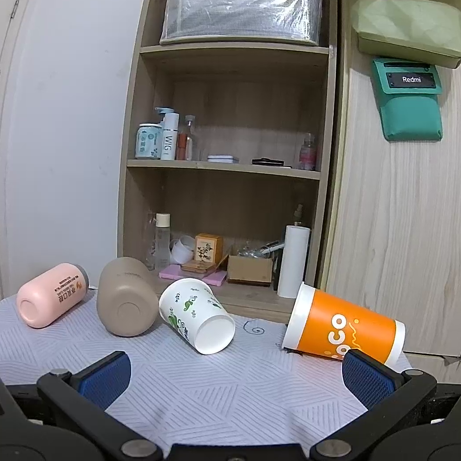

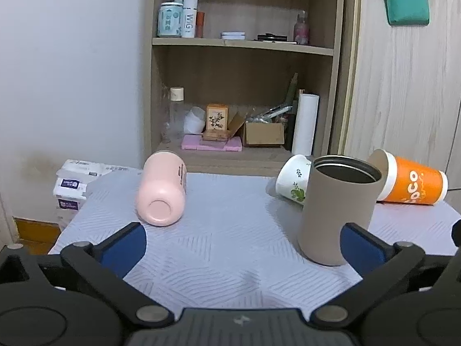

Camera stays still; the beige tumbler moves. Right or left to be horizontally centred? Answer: left
